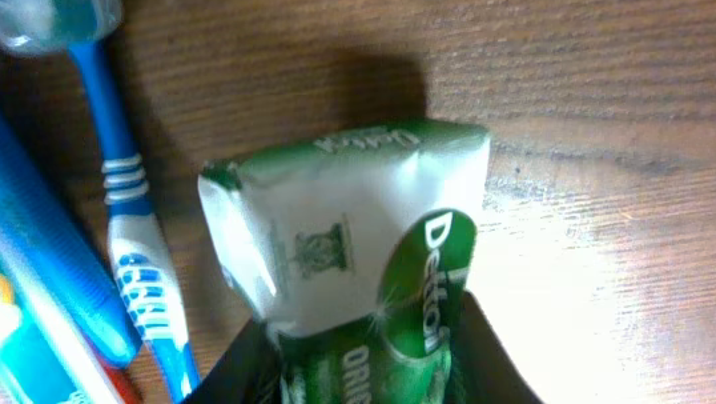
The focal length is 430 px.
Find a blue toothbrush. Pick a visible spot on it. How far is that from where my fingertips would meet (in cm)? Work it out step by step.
Where the fingertips would meet: at (333, 321), depth ≈ 9.5 cm
Blue toothbrush: at (141, 262), depth ≈ 10.2 cm
Forward = object depth - fingertip depth = 10.2 - 9.5 = 0.7 cm
Right of the fingertips ≈ -4.6 cm
Down from the fingertips ≈ -1.1 cm
Total distance = √(forward² + right² + down²) = √(0.7² + (-4.6)² + (-1.1)²) = 4.8 cm
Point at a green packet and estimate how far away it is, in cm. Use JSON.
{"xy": [342, 212], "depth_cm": 6.4}
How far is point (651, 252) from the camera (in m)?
0.118
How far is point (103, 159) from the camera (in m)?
0.107
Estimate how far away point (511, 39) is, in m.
0.101
